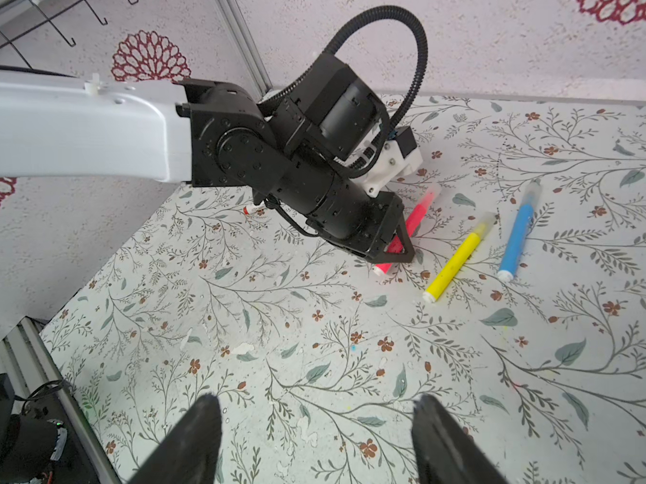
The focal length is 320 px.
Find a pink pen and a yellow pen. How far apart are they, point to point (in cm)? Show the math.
Pink pen: at (415, 218), depth ~ 42.8 cm
Yellow pen: at (485, 222), depth ~ 39.9 cm
Difference in the image plane ~ 7.9 cm
Depth difference = 42.8 - 39.9 = 2.9 cm
Distance = sqrt(difference in the image plane**2 + depth difference**2) = sqrt(7.9**2 + 2.9**2) = 8.4 cm
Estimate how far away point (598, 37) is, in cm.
44.6
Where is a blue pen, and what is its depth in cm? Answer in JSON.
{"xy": [530, 196], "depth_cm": 40.1}
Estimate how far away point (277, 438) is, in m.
0.342
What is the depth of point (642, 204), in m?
0.355
